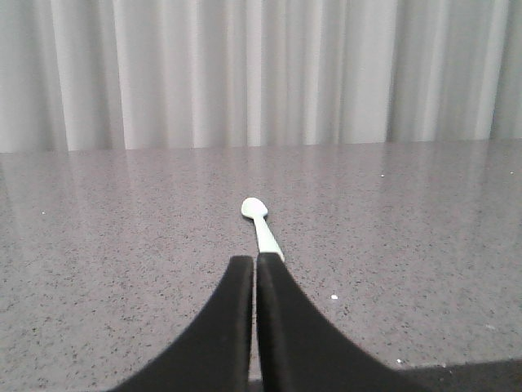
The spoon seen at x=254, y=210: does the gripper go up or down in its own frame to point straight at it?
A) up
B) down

B

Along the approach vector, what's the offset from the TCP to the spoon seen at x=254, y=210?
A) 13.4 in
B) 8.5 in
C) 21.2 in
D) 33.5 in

A

